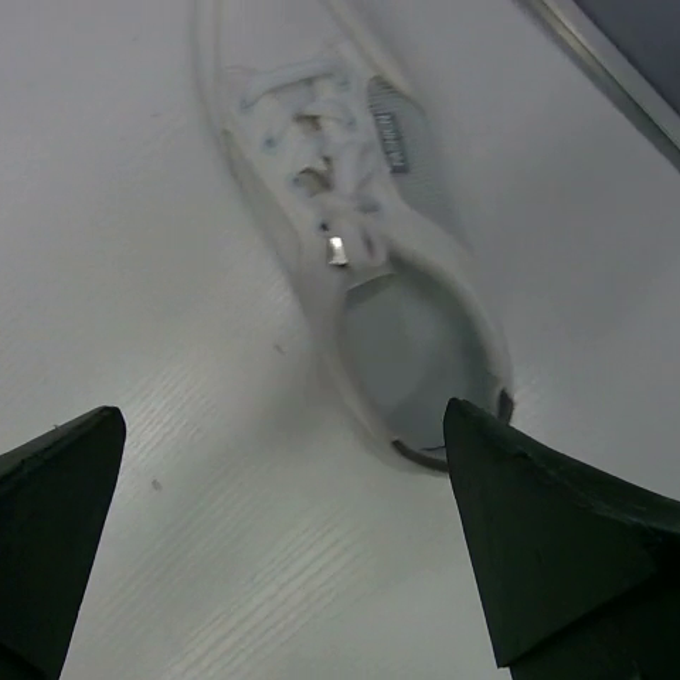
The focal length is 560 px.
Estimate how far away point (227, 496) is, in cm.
27.6
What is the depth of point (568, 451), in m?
0.271
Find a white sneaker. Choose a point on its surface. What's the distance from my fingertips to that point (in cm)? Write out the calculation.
Where the fingertips would meet: pixel (282, 416), depth ≈ 14.9 cm
White sneaker: pixel (316, 116), depth ≈ 21.2 cm
Forward = object depth - fingertip depth = 21.2 - 14.9 = 6.3 cm
Right of the fingertips ≈ 1.1 cm
Down from the fingertips ≈ -10.6 cm
Distance = √(forward² + right² + down²) = √(6.3² + 1.1² + (-10.6)²) = 12.4 cm
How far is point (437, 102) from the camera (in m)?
0.267
